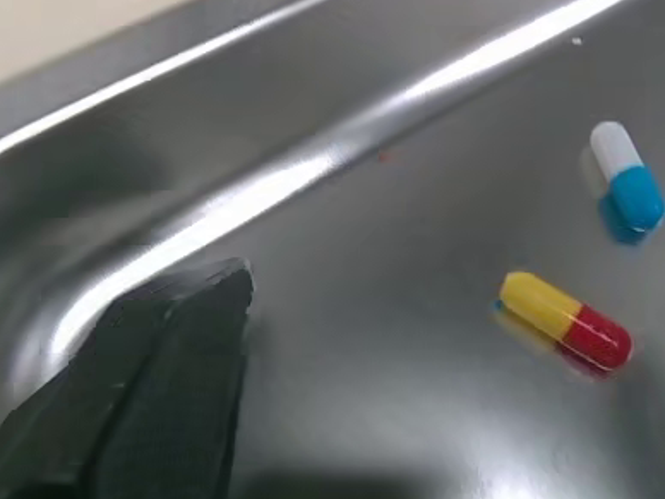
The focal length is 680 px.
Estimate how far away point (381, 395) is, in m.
0.104
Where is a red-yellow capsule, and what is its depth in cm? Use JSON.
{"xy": [545, 307], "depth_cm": 11.0}
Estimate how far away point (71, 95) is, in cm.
10.1
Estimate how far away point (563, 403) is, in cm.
10.6
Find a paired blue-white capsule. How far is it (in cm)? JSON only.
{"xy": [633, 187], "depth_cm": 12.1}
